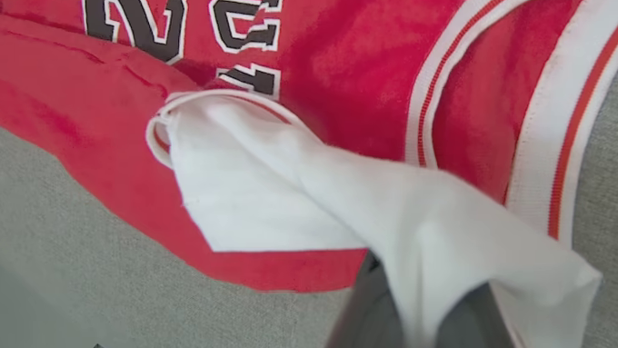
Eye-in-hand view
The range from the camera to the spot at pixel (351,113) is 7.2 inches.
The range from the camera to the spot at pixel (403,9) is 6.4 inches.
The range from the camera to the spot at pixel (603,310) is 5.4 inches.
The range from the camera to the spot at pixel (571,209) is 5.4 inches.
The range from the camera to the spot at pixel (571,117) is 5.3 inches.
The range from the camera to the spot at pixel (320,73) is 7.4 inches.
